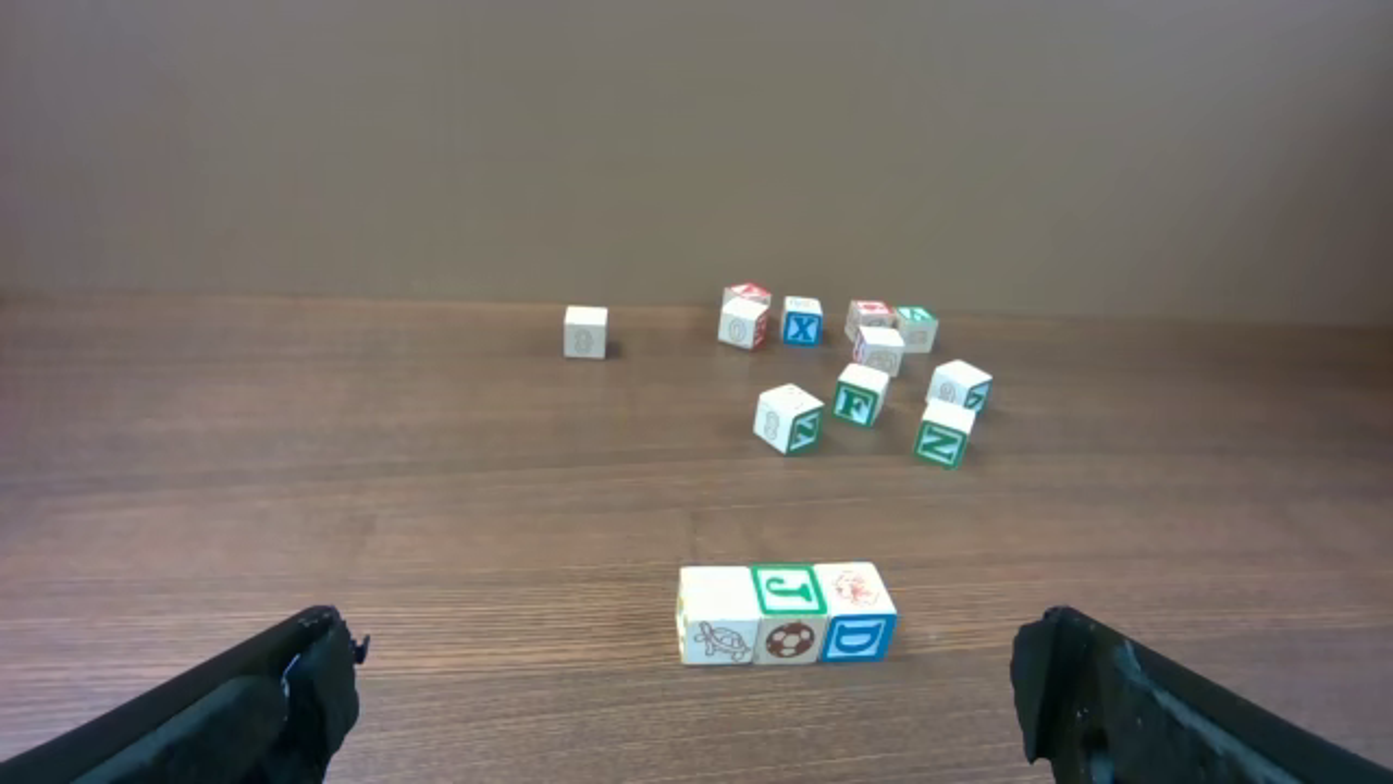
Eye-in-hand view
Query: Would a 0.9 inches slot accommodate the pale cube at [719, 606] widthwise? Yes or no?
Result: No
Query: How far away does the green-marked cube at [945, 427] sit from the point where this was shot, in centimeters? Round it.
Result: Maybe 45 centimeters.
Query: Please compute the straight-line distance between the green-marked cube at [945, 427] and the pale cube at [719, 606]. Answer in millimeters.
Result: It's about 221 millimeters.
